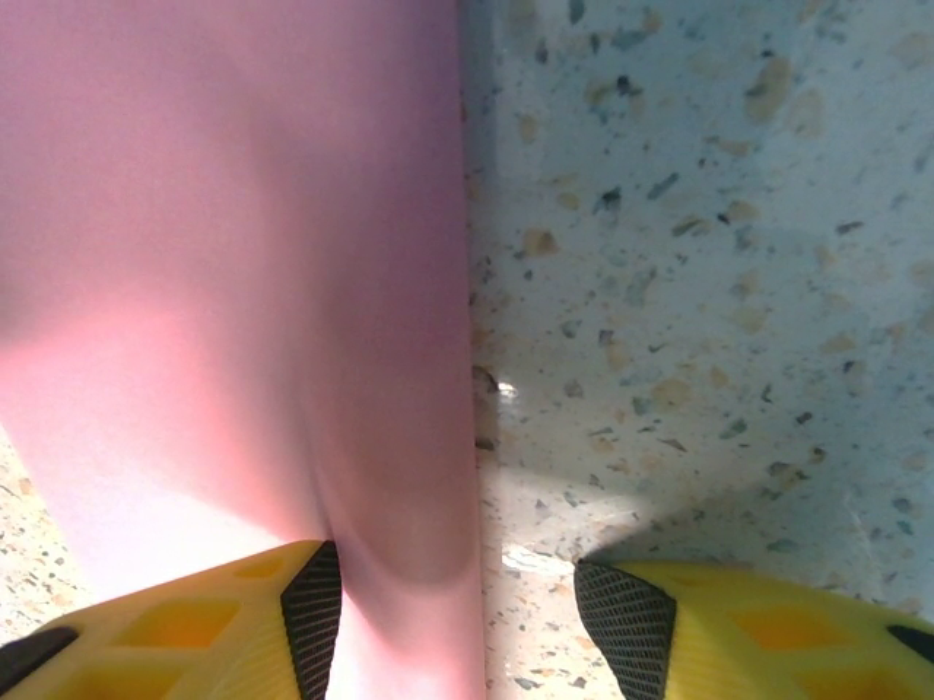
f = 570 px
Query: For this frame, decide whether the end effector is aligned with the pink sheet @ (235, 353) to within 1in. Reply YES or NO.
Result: NO.
